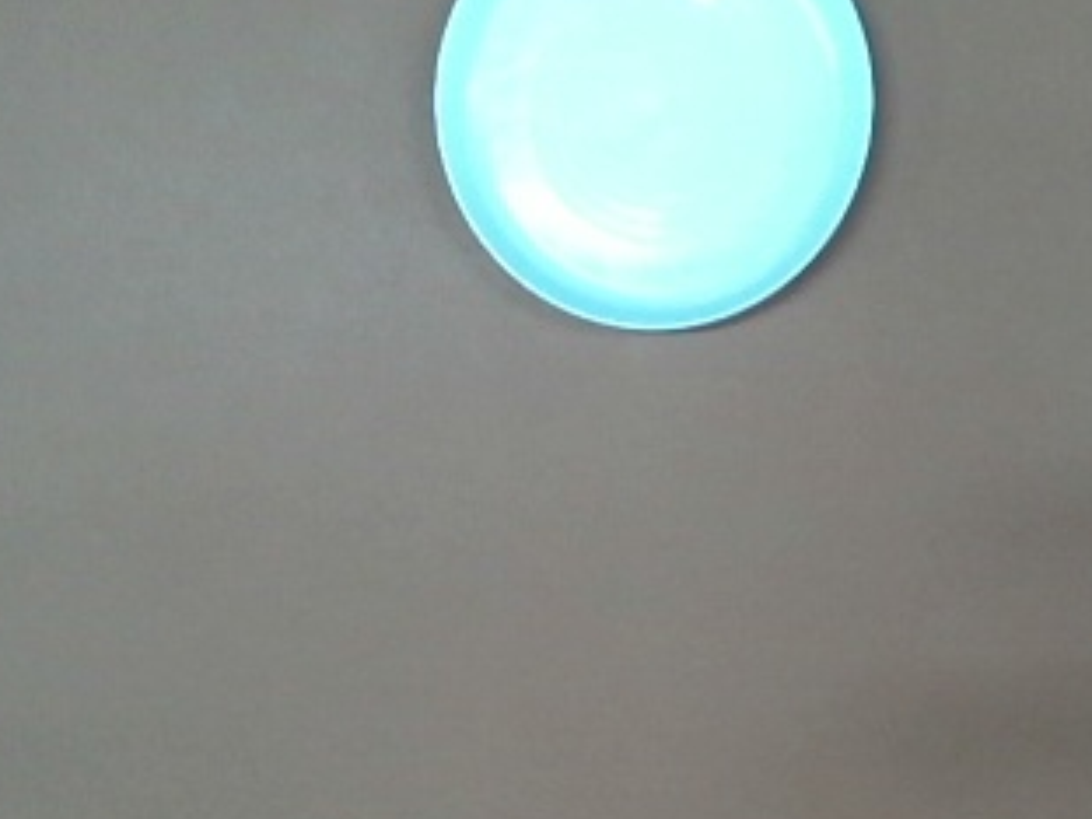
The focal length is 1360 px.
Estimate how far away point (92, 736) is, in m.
0.65
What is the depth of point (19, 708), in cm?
64.7
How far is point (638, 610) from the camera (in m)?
0.63
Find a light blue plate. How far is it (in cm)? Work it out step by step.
Position in the image: (656, 96)
Endpoints: (435, 101), (876, 101)
Apparent size = 876 - 435 = 441 px
Actual size ≈ 18.6 cm
Depth = focal length * actual size / apparent size = 1360 * 18.6 / 441 = 57.4 cm
